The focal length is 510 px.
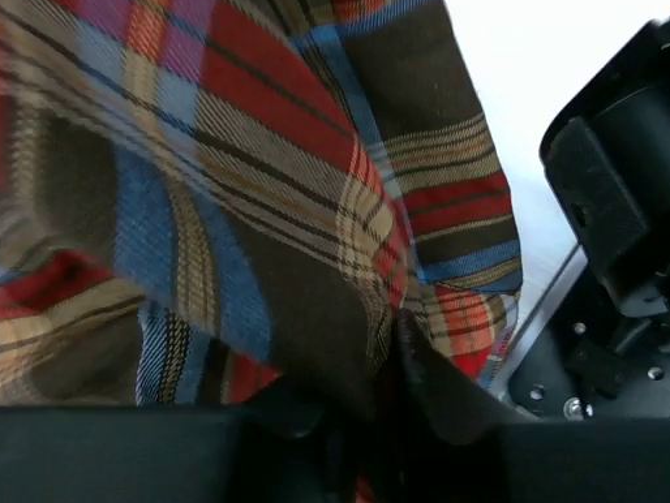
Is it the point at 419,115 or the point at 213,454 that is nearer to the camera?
the point at 213,454

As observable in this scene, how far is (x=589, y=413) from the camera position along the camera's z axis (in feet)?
0.790

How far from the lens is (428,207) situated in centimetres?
18.3

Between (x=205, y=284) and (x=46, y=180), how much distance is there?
0.030m

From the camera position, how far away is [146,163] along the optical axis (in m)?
0.095

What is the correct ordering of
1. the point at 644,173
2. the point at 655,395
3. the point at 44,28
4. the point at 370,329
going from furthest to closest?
1. the point at 655,395
2. the point at 644,173
3. the point at 370,329
4. the point at 44,28

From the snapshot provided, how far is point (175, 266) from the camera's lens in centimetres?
9.1

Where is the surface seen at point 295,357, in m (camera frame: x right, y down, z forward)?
(-0.007, 0.020, 0.094)

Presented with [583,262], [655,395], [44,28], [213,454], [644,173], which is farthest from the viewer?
[583,262]

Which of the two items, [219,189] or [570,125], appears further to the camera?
[570,125]

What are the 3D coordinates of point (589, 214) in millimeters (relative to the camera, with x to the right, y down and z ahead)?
(84, -12, 161)

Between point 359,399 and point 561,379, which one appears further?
point 561,379

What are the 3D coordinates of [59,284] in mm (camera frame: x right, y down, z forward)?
(-79, 10, 151)

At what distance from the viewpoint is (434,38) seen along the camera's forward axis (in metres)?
0.162

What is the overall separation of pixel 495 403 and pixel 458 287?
10.9 cm

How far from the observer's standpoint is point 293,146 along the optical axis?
0.380ft

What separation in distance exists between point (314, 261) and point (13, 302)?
0.096 meters

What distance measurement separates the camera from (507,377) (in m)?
0.264

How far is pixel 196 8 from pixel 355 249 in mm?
61

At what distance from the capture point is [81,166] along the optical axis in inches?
3.48

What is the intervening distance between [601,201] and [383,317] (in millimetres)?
88

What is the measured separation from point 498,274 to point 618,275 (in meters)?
0.043

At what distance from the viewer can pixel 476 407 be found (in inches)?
3.03
